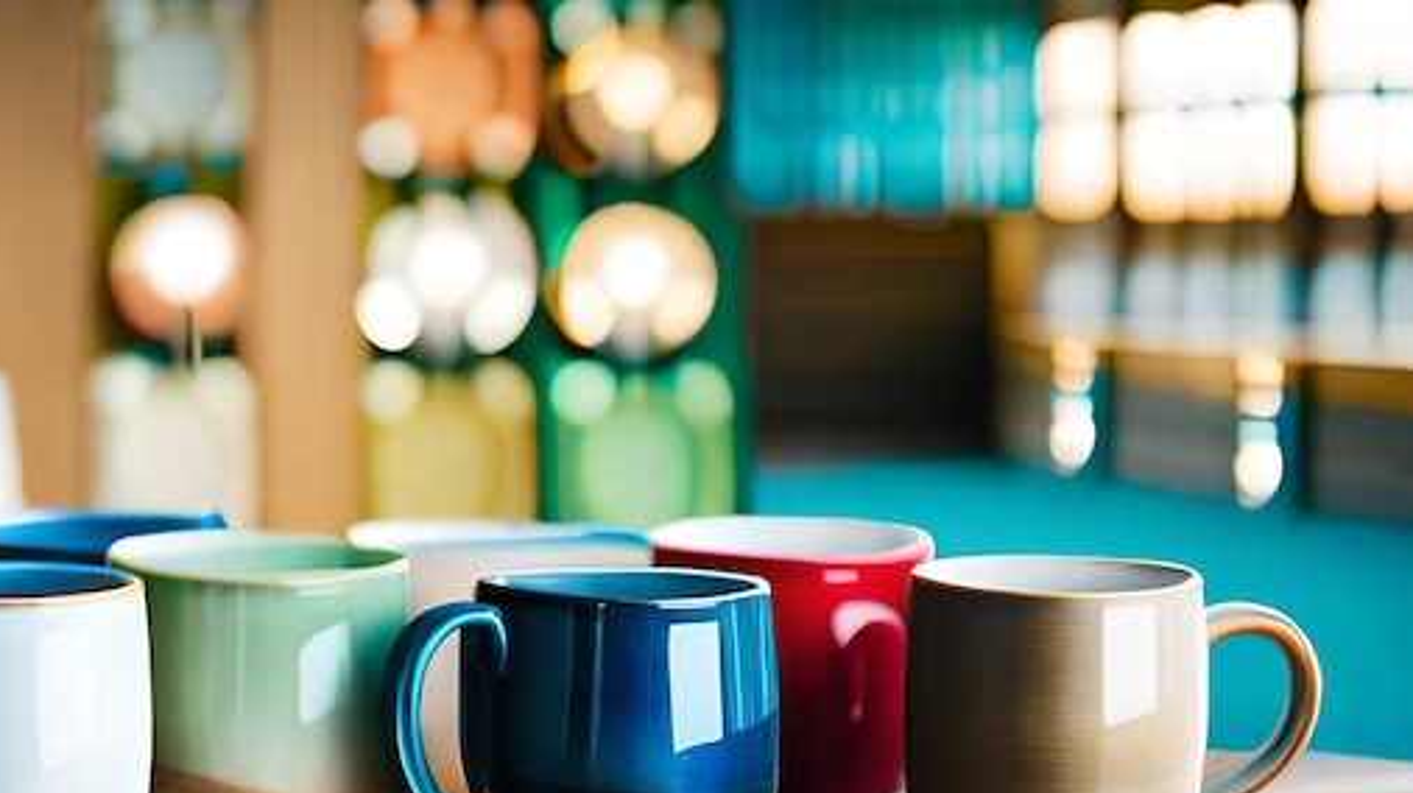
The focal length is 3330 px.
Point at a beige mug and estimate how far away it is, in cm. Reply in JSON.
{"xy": [1076, 719], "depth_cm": 94.5}
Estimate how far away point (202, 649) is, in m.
0.95
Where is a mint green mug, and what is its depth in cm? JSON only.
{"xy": [272, 710], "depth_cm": 94.9}
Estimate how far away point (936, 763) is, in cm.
97.0
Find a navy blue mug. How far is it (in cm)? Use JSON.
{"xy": [604, 735], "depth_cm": 91.6}
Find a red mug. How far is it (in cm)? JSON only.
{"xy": [825, 654], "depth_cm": 102.1}
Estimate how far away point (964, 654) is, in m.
0.96
